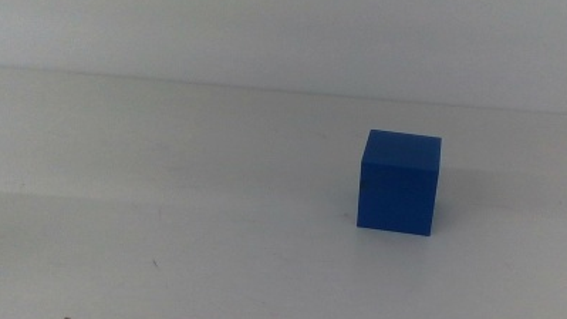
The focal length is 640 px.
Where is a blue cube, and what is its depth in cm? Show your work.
Pixel: (401, 160)
Edges: (392, 230), (404, 134)
Apparent size = √((404 - 392)² + (230 - 134)²) = 97 px
True size ≈ 6.9 cm
Depth = focal length × true size / apparent size = 640 × 6.9 / 97 = 45.5 cm
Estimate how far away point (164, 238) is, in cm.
41.5
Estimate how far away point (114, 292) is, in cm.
36.6
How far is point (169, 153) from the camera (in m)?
0.518
